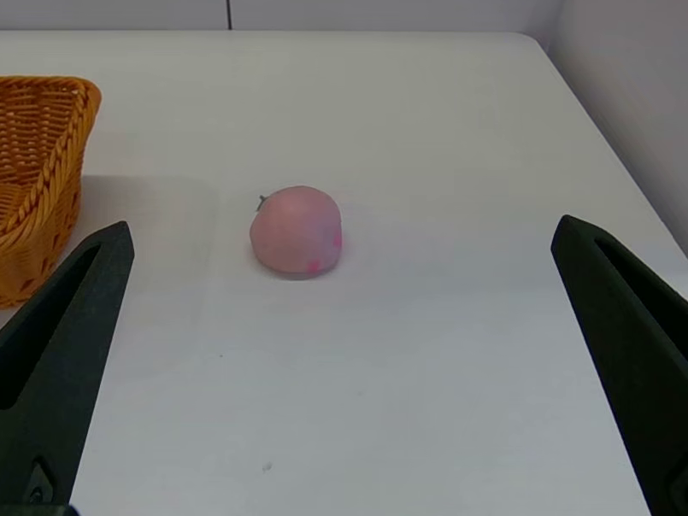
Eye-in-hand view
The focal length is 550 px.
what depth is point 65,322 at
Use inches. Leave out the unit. 3.4
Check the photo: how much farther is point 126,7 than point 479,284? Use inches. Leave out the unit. 10.3
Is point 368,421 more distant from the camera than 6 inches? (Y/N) Y
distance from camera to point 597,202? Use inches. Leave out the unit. 17.4
